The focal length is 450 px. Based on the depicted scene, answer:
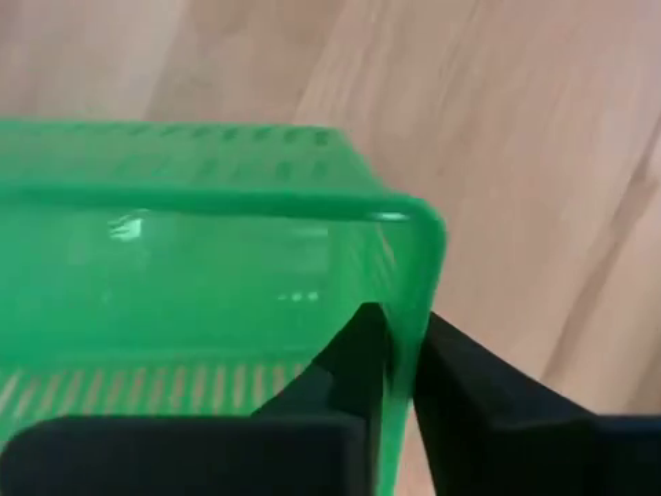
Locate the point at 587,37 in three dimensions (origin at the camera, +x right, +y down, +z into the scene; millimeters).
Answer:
(103, -84, 172)

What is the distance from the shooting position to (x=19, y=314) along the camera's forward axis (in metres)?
0.158

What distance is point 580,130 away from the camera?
17.6 centimetres

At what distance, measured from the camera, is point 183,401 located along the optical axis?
6.19 inches

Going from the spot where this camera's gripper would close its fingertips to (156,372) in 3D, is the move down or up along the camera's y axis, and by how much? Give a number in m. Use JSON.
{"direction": "down", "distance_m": 0.025}

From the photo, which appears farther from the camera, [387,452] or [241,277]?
[241,277]

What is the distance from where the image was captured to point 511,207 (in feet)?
0.574

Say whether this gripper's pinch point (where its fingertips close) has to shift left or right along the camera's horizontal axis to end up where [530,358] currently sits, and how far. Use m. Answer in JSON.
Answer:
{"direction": "right", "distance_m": 0.069}

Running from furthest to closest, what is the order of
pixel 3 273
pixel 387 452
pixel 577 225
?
pixel 577 225
pixel 3 273
pixel 387 452

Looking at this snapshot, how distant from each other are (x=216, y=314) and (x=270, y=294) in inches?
0.83

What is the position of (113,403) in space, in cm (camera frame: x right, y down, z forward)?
(-7.5, 5.3, 15.6)

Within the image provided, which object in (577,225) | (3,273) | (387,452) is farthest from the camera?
(577,225)

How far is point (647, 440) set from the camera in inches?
1.27

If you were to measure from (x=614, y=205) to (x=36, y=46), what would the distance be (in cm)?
22.2

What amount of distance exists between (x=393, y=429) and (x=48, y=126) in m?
0.140

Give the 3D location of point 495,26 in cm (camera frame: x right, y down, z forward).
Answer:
(6.3, -8.4, 16.7)

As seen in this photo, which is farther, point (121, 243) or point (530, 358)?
point (530, 358)

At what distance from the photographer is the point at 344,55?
0.160 metres

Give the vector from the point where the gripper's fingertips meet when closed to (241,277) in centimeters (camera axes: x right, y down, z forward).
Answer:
(-4.8, -0.9, 5.6)

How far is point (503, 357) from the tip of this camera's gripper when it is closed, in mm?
96

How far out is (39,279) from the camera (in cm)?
15.6

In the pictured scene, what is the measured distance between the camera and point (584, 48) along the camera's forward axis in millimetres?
172

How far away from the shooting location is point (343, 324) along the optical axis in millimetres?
171

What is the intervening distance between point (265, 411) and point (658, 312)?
0.661 ft

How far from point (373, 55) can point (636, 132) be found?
11.6 centimetres

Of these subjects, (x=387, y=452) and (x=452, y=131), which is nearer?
(x=387, y=452)

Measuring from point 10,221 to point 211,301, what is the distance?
2.74 inches
